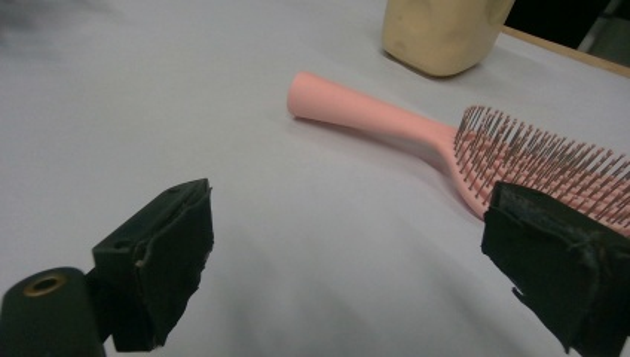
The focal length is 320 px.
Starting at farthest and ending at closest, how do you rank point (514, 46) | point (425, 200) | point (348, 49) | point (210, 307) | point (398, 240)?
point (514, 46) → point (348, 49) → point (425, 200) → point (398, 240) → point (210, 307)

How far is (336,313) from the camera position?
0.134m

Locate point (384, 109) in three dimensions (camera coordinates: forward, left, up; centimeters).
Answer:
(19.9, -4.3, 4.2)

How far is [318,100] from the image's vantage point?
0.673 feet

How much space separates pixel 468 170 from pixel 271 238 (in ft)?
0.377

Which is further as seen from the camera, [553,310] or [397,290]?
[397,290]

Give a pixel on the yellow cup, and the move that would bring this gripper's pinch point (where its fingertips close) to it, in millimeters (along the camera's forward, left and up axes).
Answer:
(445, 34), offset (138, -93, 118)

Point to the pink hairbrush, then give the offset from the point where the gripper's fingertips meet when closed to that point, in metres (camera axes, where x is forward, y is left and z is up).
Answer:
[476,149], offset (0.072, -0.084, 0.023)

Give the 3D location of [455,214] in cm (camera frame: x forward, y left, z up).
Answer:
(17.6, -7.7, -2.0)

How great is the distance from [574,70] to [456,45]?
159mm

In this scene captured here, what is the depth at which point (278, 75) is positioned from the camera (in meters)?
0.272

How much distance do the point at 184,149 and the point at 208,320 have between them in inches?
4.29

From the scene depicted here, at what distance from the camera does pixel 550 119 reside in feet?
0.816

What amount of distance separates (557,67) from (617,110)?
0.079 meters

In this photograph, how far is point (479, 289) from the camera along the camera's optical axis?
146 millimetres

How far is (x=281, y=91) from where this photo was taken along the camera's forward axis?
0.253m

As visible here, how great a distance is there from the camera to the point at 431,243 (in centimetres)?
16.2

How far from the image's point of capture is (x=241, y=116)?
8.92 inches

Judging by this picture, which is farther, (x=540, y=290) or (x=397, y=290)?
(x=397, y=290)
